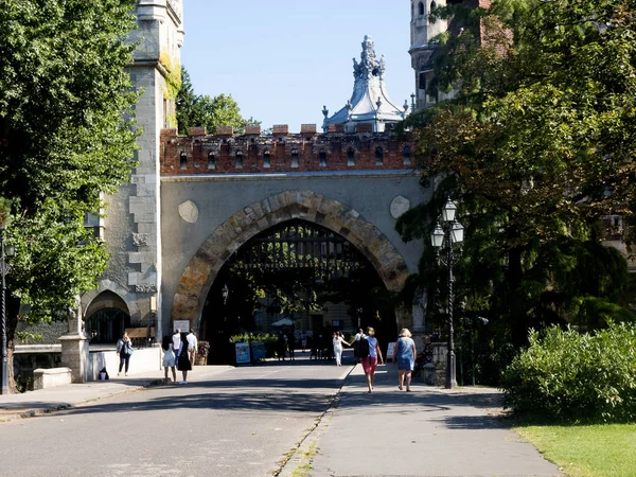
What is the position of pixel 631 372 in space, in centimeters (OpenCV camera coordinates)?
(388, 166, 1376)

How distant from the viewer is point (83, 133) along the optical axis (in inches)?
985

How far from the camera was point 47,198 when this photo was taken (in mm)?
25438

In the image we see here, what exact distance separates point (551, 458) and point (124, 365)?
76.5 feet

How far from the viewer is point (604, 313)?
1942 centimetres

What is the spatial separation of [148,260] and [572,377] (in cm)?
2369

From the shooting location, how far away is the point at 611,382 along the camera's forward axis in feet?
44.9

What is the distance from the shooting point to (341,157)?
36.9m

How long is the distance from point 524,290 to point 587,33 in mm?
4708

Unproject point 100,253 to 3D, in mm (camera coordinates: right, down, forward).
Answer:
(-5304, 374, 27047)

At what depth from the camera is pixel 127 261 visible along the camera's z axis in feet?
118

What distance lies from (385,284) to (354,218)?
94.3 inches

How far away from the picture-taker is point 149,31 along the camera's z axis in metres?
36.1

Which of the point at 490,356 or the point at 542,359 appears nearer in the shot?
the point at 542,359

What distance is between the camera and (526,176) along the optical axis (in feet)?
67.8

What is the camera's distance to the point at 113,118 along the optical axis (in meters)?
26.1

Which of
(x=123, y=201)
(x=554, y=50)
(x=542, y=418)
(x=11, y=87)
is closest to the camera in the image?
(x=542, y=418)

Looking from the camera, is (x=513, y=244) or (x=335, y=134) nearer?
(x=513, y=244)

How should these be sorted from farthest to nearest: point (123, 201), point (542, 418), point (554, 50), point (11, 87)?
point (123, 201), point (11, 87), point (554, 50), point (542, 418)

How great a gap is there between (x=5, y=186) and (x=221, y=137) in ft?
42.3

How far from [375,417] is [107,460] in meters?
5.55

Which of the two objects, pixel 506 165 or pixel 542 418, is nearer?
pixel 542 418

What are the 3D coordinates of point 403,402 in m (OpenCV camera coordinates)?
(1.47, 2.82, 19.09)
